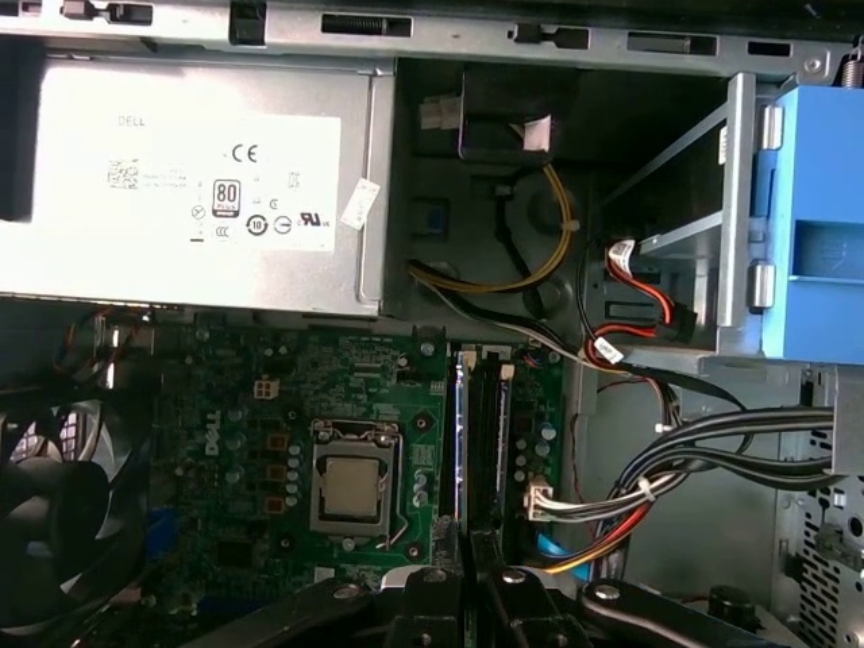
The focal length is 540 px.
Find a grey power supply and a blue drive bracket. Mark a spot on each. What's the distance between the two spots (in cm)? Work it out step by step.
Grey power supply: pixel (191, 177), depth ≈ 16.9 cm
Blue drive bracket: pixel (817, 230), depth ≈ 15.9 cm
Difference in the image plane ≈ 19.3 cm
Depth difference = 16.9 - 15.9 = 1.0 cm
Total distance = √(difference in the image plane² + depth difference²) = √(19.3² + 1.0²) = 19.3 cm
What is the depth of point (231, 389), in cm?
31.1
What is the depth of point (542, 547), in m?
0.282
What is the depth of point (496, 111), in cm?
17.1
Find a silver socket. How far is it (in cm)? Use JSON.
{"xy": [354, 490], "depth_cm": 30.4}
